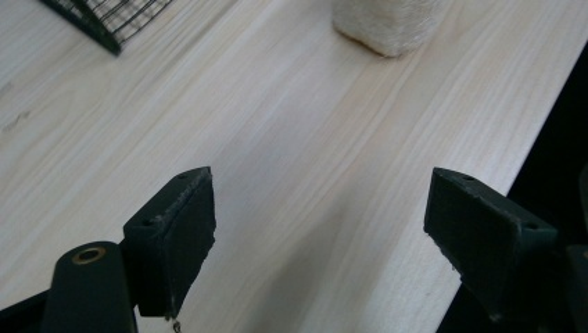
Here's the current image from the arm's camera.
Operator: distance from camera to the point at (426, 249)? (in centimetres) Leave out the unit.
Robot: 15.6
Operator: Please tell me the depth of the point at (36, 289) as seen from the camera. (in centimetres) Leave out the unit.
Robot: 15.9
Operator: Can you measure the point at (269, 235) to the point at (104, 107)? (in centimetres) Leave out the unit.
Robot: 13.2
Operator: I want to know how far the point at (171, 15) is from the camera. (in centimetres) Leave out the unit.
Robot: 20.8
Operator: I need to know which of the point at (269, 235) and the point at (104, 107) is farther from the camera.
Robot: point at (104, 107)
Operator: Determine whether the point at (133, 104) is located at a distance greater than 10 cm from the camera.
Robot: yes
